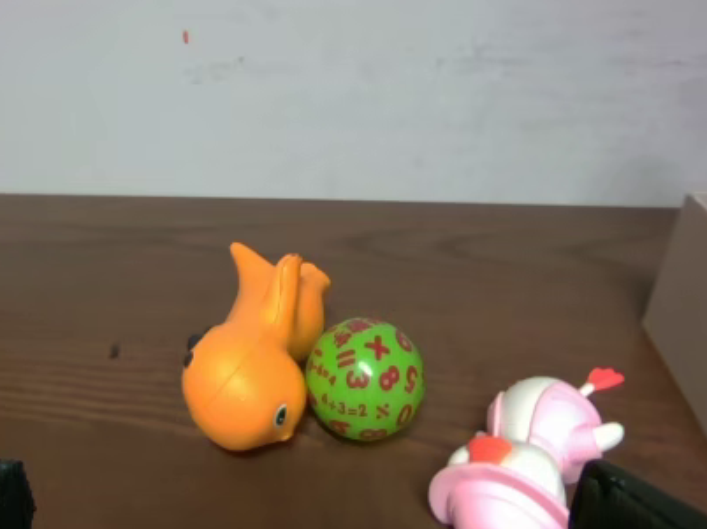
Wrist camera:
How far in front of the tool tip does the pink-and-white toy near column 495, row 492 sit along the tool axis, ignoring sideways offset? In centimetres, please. 11.1 cm
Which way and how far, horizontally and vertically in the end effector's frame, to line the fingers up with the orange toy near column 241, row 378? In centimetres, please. left: 2.5 cm, down: 9.9 cm
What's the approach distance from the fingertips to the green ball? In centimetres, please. 17.8 cm
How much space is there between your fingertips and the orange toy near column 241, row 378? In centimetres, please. 20.2 cm
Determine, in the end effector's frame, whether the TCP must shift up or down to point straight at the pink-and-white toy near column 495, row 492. down
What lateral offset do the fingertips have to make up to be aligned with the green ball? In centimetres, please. right: 3.7 cm
